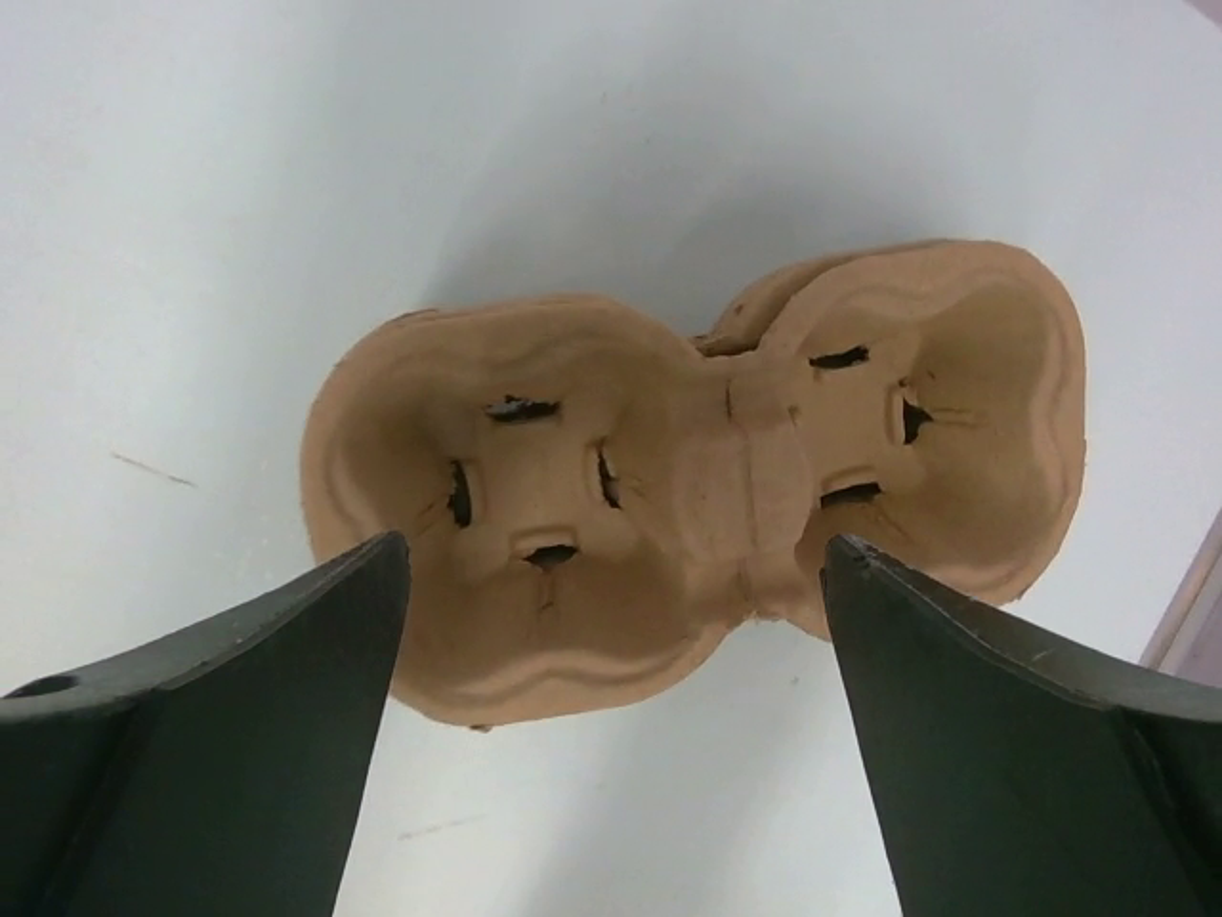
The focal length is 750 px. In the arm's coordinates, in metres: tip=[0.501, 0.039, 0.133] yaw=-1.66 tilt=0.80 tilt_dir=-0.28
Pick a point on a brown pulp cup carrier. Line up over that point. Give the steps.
Brown pulp cup carrier: at (613, 488)
Where the gripper would land: (571, 497)
Offset right in the image ≈ 0.012 m
Offset up in the image ≈ 0.003 m
Image right, in the arm's axes = (cos(yaw), sin(yaw)) = (cos(-1.66), sin(-1.66)) = (-0.089, -0.996)
Image up, in the arm's axes = (-sin(yaw), cos(yaw)) = (0.996, -0.089)
Move = offset right * image right + offset up * image up = 0.012 * (-0.089, -0.996) + 0.003 * (0.996, -0.089) = (0.002, -0.012) m
Goal = tip + move = (0.501, 0.039) + (0.002, -0.012) = (0.503, 0.027) m
Distance to move = sqrt(0.002^2 + (-0.012)^2) = 0.012 m
Lined up to begin with (within 0.02 m)? 0.012 < 0.02, so yes
